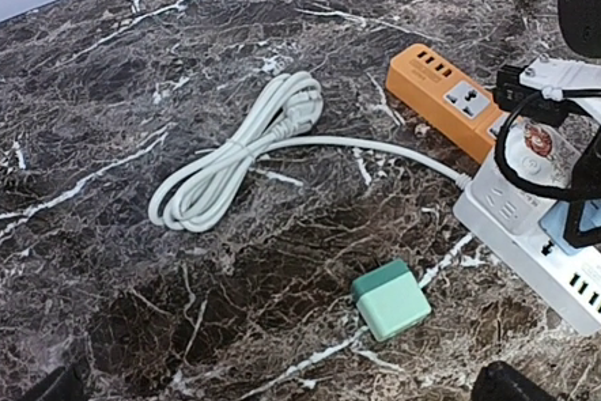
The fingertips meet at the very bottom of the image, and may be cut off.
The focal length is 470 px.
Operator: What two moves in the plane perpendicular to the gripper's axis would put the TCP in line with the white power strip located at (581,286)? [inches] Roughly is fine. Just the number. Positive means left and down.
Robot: [-9, 5]
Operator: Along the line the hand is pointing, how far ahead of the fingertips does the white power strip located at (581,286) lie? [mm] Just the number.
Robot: 157
